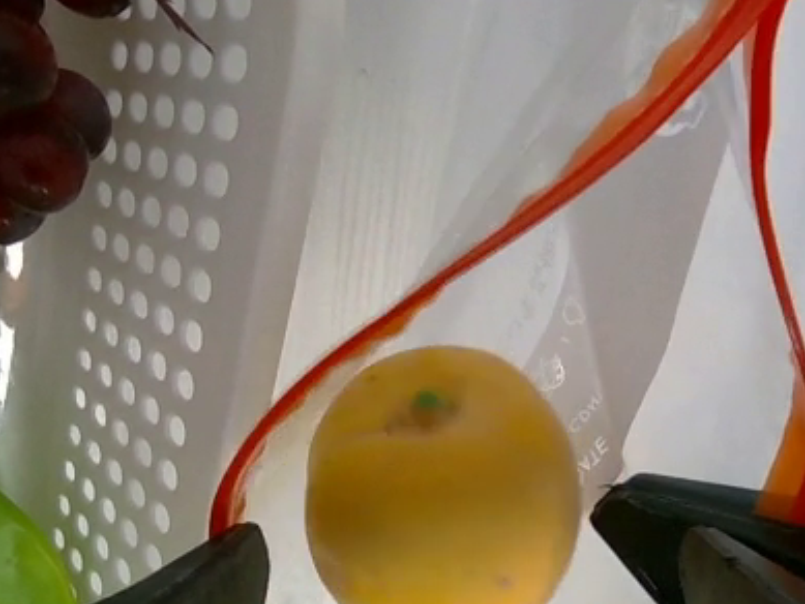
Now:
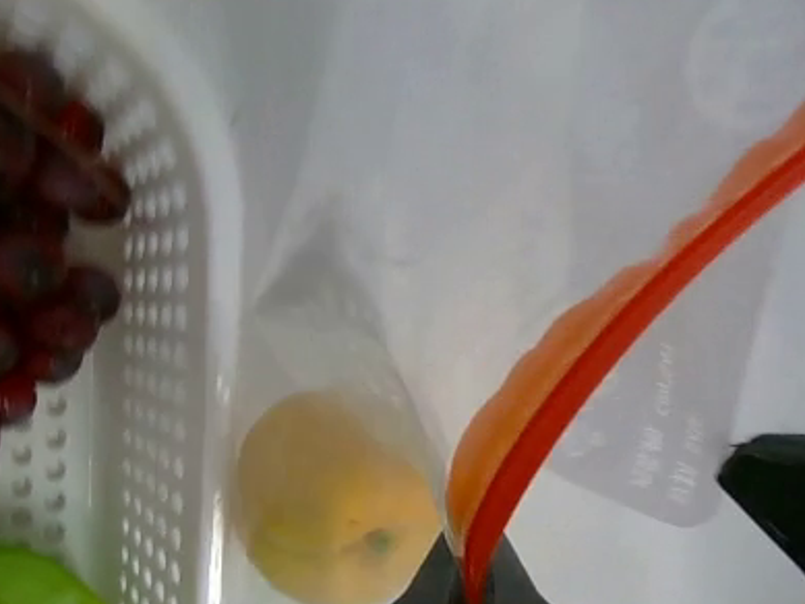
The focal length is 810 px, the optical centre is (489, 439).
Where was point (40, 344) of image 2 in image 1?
[1, 185]
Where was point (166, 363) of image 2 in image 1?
[178, 237]
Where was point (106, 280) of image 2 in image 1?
[96, 99]
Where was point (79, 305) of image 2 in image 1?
[61, 133]
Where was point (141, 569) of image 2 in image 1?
[98, 497]
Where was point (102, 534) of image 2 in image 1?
[37, 439]
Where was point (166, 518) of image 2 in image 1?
[152, 444]
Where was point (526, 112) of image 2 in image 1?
out of view
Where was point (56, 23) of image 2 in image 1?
out of view
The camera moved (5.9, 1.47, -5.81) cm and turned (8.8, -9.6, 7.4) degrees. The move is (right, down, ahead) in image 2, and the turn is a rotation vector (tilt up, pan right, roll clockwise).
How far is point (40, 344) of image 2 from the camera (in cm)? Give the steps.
Match in image 1: (1, 185)
Lens distortion: small
Corrected for the turn = (1, 185) rotated by (-8.8, 9.6, -7.4) degrees = (164, 380)
Parallax in x = 164 - 40 = 124 px
Pixels from centre = 164 - 489 = -325 px
Depth = (focal length * move right - pixels from centre * move ahead) / parallax = (810 * 5.9 - (-325) * (-5.81)) / 124 = (4779 - 1888.25) / 124 = 2890.75 / 124 = 23.3 cm
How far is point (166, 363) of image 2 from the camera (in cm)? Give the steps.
Match in image 1: (178, 237)
Lens distortion: small
Corrected for the turn = (178, 237) rotated by (-8.8, 9.6, -7.4) degrees = (317, 402)
Parallax in x = 317 - 166 = 151 px
Pixels from centre = 317 - 489 = -172 px
Depth = (focal length * move right - pixels from centre * move ahead) / parallax = (810 * 5.9 - (-172) * (-5.81)) / 151 = (4779 - 999.32) / 151 = 3779.68 / 151 = 25.0 cm
